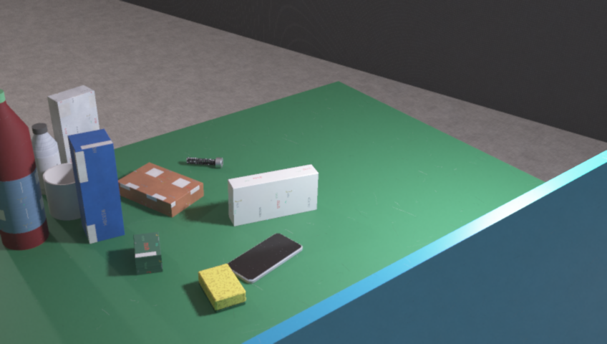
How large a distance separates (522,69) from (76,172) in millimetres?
2568

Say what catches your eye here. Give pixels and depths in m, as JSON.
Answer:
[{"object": "bolt", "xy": [206, 161], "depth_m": 1.605}, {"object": "box", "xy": [160, 189], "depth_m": 1.461}]

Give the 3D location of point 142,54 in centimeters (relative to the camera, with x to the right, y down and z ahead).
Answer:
(-94.4, -68.5, 401.9)

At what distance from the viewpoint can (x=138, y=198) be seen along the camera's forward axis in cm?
146.5

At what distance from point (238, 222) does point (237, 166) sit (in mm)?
243

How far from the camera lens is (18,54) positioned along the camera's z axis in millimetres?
3965

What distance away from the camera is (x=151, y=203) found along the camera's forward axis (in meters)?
1.448

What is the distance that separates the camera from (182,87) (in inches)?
143.14

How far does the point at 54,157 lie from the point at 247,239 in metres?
0.459

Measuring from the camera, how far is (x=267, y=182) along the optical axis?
4.554ft

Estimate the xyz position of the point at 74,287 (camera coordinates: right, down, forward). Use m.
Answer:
(-0.412, 0.207, 1.233)

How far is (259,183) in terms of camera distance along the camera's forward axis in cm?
138.2

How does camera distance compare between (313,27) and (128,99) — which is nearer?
(128,99)

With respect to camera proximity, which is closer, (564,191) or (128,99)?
(564,191)

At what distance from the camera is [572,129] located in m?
3.295

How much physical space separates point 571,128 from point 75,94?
252.7cm

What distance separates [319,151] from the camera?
1.695 meters

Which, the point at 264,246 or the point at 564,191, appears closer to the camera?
the point at 564,191
